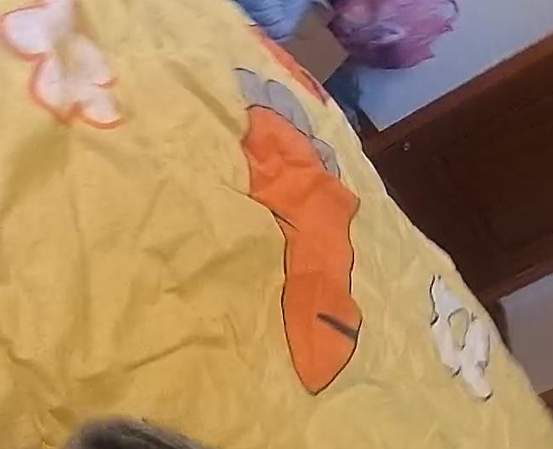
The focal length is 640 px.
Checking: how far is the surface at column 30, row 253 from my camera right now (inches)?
Its depth is about 7.2 in.
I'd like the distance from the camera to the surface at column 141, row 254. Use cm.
It's 22.4 cm away.
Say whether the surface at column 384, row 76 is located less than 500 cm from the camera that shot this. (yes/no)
yes
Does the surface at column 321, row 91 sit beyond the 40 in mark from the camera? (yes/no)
no
